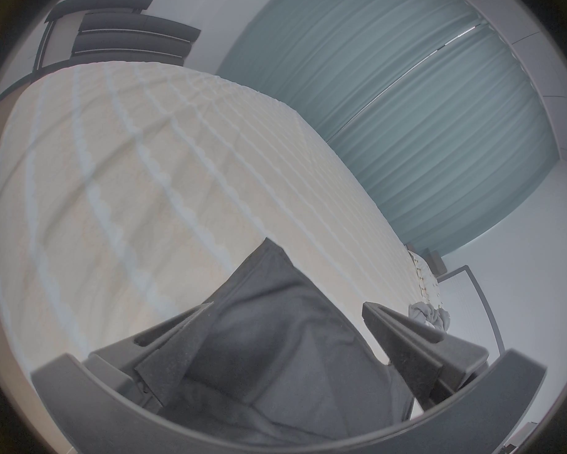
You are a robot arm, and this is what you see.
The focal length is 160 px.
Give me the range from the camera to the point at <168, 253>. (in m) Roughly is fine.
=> ~0.13 m
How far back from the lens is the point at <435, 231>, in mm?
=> ~1234 mm
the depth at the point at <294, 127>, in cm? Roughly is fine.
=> ~69 cm
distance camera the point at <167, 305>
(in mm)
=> ~111 mm
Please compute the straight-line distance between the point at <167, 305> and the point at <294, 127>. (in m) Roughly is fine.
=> ~0.80 m
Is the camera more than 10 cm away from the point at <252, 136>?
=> yes
